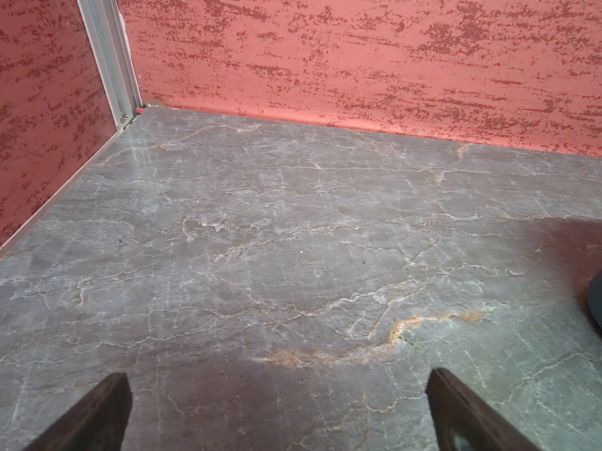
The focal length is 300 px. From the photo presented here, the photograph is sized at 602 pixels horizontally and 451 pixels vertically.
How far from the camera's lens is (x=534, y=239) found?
29.9 cm

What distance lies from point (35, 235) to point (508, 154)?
0.518 m

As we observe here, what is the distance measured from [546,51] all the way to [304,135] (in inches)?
11.58

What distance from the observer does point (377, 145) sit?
0.391 metres

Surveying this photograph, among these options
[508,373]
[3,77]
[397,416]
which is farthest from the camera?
[3,77]

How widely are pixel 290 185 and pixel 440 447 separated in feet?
0.825

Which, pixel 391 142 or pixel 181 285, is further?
pixel 391 142

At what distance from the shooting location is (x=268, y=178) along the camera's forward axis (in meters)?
0.323

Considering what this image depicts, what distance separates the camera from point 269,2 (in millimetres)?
353

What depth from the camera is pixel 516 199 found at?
1.117 ft

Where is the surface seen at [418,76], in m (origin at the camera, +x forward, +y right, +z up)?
(0.398, 0.150, 0.181)

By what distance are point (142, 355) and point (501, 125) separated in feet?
1.612

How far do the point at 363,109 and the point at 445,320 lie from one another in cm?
29.9

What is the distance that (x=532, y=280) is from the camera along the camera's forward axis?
26.4cm

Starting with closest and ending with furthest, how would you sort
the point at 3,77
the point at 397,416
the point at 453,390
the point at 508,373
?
1. the point at 453,390
2. the point at 397,416
3. the point at 508,373
4. the point at 3,77

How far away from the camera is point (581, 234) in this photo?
311mm

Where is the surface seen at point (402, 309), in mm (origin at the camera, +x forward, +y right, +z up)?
(233, 73, -58)

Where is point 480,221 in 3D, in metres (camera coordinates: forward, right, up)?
(0.310, 0.172, 0.004)

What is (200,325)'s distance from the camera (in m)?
0.206

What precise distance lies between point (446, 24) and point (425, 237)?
0.803ft

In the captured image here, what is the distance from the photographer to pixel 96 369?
0.178 meters

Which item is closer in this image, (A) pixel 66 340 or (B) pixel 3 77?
(A) pixel 66 340
